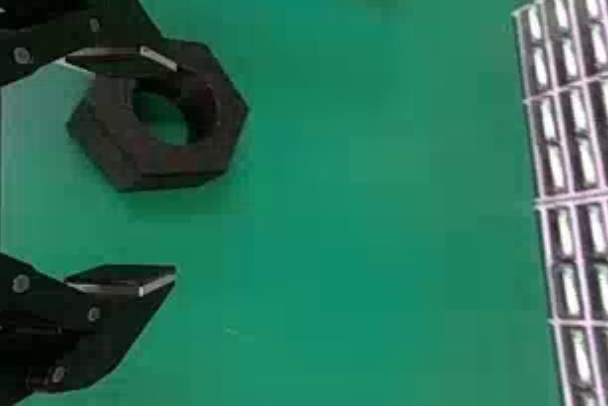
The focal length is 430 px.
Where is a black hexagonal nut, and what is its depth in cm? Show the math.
Position in the image: (146, 164)
Opposite edges: (92, 157), (236, 89)
Apparent size = √((236 - 92)² + (157 - 89)²) = 159 px
Actual size ≈ 9.1 cm
Depth = focal length × actual size / apparent size = 430 × 9.1 / 159 = 24.6 cm
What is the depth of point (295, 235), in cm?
34.5
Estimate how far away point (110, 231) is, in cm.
25.6
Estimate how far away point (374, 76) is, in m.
0.451
